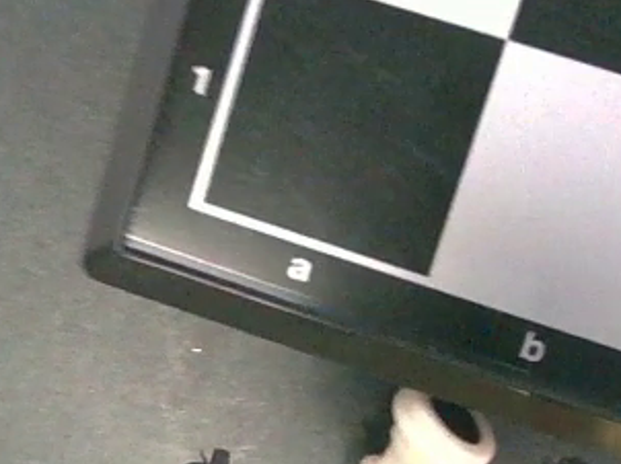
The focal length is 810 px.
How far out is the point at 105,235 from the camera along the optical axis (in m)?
0.109

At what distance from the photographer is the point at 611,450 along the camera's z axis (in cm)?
10.1

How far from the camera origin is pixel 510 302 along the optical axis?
0.330 feet

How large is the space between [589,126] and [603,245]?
15mm

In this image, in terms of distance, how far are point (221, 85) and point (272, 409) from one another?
0.051 meters

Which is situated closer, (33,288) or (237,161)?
(237,161)

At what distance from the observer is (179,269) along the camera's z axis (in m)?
0.108

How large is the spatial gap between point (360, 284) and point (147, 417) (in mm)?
46

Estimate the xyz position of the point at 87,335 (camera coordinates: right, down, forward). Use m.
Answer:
(-0.035, 0.016, 0.128)

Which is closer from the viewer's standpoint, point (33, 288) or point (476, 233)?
point (476, 233)

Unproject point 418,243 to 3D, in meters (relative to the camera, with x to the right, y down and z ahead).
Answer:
(0.014, 0.001, 0.102)

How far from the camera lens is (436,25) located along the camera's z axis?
9.9cm

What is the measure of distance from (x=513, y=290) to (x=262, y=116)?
0.039m

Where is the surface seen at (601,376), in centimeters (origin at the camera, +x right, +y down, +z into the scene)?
(3.7, 1.8, 9.9)

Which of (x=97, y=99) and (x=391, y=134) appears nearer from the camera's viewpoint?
(x=391, y=134)

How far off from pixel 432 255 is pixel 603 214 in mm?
22

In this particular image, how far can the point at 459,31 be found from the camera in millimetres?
98

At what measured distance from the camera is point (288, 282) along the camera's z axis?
0.346 feet

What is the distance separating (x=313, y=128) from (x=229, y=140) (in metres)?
0.011

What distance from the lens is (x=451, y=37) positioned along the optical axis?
9.9cm

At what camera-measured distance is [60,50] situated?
0.124m
